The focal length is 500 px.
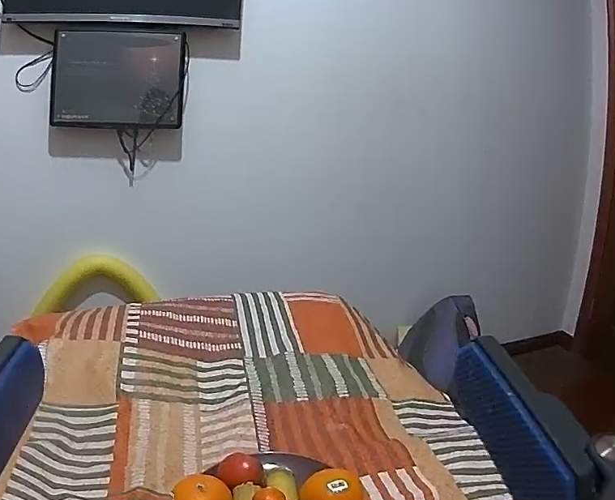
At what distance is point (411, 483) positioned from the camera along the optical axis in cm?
55.0

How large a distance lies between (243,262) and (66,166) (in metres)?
0.652

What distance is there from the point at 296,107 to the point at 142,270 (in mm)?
723

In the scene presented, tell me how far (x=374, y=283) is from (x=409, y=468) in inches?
49.84

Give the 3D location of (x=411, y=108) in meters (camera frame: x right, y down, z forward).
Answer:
(0.377, -0.493, 1.701)

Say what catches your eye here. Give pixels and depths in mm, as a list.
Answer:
- yellow foam arch (92,279): 1452 mm
- dark round plate (295,463): 564 mm
- grey bag (437,332): 1704 mm
- striped patchwork cloth (169,405): 680 mm

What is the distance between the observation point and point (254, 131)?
1535mm

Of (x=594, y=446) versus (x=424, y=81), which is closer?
(x=594, y=446)

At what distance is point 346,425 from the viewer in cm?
67.9

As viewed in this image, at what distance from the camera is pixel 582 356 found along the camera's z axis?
2.165m

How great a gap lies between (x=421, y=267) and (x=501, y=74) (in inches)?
32.85

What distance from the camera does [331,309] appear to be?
3.273ft

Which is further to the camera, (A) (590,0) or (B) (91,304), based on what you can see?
(A) (590,0)

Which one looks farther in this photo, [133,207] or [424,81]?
[424,81]

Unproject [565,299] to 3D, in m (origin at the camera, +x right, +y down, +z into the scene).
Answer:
(1.305, 0.274, 2.273)

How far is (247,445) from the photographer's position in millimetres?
613

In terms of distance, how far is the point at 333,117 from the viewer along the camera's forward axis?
5.281 feet

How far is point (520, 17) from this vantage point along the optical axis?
5.827ft
